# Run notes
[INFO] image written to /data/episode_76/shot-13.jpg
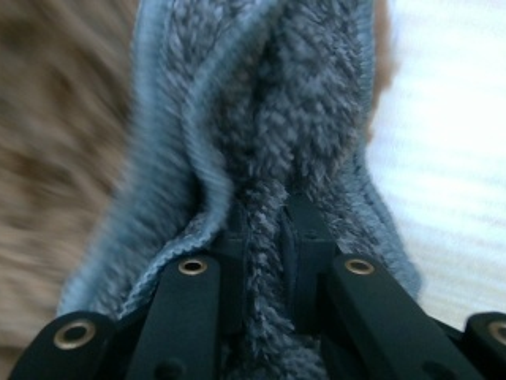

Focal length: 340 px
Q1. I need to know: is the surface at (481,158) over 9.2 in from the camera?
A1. No.

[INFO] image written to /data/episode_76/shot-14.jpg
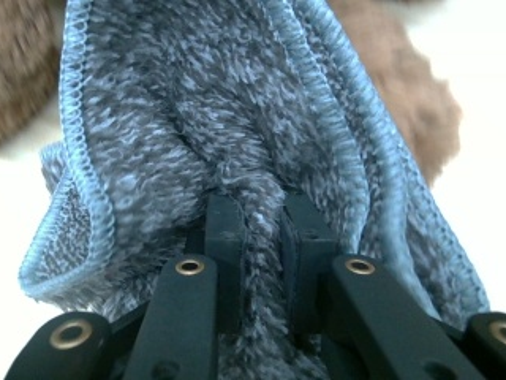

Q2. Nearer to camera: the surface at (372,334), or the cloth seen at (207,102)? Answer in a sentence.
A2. For the surface at (372,334) versus the cloth seen at (207,102), closer to the camera is the surface at (372,334).

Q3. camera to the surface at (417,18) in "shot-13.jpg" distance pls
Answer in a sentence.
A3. From the lens, the surface at (417,18) in "shot-13.jpg" is about 6.6 in away.

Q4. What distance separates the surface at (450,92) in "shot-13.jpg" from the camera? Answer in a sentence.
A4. From the lens, the surface at (450,92) in "shot-13.jpg" is about 6.1 in away.

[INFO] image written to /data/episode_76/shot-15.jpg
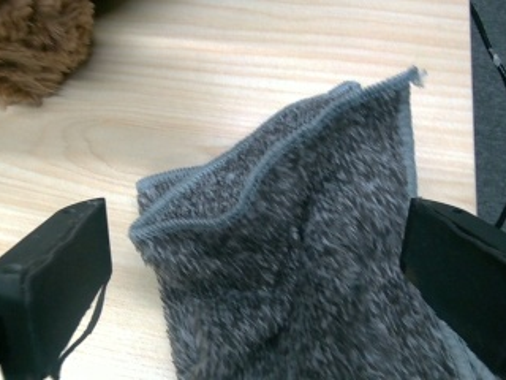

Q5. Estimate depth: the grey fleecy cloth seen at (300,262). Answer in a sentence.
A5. Relative to the camera, the grey fleecy cloth seen at (300,262) sits at a depth of 5.9 in.

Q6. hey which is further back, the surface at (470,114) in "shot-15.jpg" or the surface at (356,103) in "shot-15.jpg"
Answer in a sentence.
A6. Out of the surface at (470,114) in "shot-15.jpg" and the surface at (356,103) in "shot-15.jpg", the one further from the camera is the surface at (470,114) in "shot-15.jpg".

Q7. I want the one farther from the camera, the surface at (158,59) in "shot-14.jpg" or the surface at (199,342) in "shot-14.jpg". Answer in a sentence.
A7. Of the surface at (158,59) in "shot-14.jpg" and the surface at (199,342) in "shot-14.jpg", the more distant from the viewpoint is the surface at (158,59) in "shot-14.jpg".

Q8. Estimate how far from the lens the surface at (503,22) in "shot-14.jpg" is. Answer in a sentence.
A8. The estimated depth of the surface at (503,22) in "shot-14.jpg" from the camera is 7.5 in.

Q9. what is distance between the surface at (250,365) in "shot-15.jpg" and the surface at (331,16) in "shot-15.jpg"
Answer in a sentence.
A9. The surface at (331,16) in "shot-15.jpg" lies at a distance from the surface at (250,365) in "shot-15.jpg" of about 8.0 in.

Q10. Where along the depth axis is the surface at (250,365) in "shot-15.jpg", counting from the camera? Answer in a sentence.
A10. The surface at (250,365) in "shot-15.jpg" lies at roughly 5.8 in from the camera.

